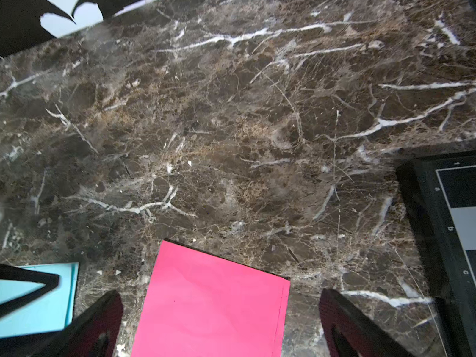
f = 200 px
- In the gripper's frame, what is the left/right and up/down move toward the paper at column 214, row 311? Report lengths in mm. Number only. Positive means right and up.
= [-6, -131]
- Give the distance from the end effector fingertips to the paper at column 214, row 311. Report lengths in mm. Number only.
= 153
